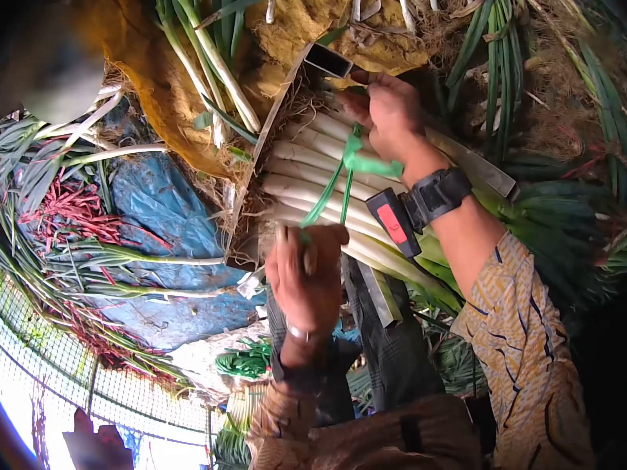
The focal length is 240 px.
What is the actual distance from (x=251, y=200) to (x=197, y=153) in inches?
15.47

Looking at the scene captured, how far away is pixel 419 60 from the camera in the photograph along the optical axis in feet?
1.42

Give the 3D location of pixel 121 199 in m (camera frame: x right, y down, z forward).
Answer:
(-0.564, -0.097, 0.531)

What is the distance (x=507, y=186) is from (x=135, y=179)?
778mm

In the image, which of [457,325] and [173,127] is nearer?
[457,325]

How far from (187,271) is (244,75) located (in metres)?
0.62

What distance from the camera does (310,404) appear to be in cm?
24.0

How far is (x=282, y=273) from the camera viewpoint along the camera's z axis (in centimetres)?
19.4

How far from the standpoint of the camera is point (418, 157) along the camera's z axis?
187 mm

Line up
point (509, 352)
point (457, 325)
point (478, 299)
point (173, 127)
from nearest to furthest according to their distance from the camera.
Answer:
point (509, 352)
point (478, 299)
point (457, 325)
point (173, 127)

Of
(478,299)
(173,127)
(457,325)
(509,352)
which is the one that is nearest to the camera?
(509,352)

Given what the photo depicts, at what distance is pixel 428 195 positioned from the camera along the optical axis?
0.18m

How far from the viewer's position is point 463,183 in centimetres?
16.5

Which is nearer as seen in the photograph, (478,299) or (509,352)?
(509,352)

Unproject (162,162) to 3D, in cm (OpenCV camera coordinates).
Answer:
(-38.8, -18.0, 50.9)

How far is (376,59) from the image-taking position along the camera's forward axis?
1.432 feet

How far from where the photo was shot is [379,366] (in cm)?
44.2

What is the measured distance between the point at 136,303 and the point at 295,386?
0.93m

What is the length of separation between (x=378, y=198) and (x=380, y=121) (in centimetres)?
7.5

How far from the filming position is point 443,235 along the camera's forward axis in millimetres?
188

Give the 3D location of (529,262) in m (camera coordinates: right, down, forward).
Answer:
(0.166, 0.023, 0.130)

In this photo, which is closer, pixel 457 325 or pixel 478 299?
pixel 478 299

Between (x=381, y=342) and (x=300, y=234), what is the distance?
372mm
